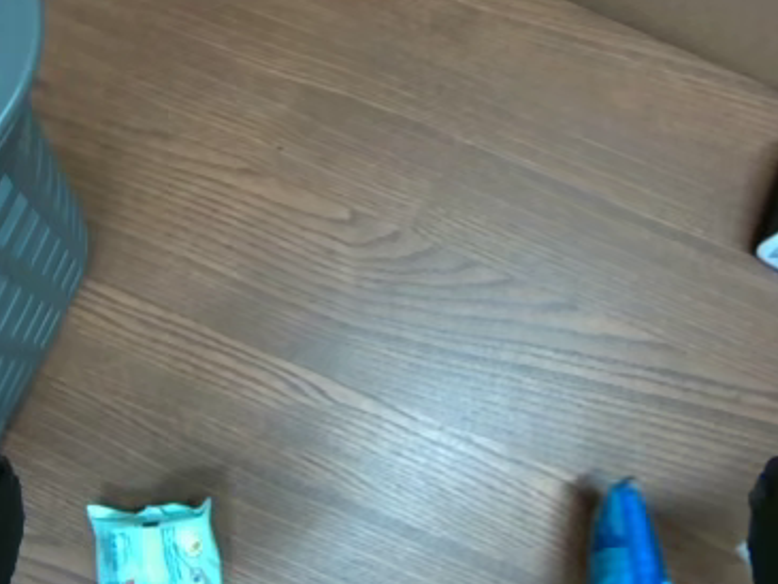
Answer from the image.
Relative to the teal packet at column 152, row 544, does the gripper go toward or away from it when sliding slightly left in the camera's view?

Toward.

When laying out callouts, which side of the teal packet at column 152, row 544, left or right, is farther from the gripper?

Left.

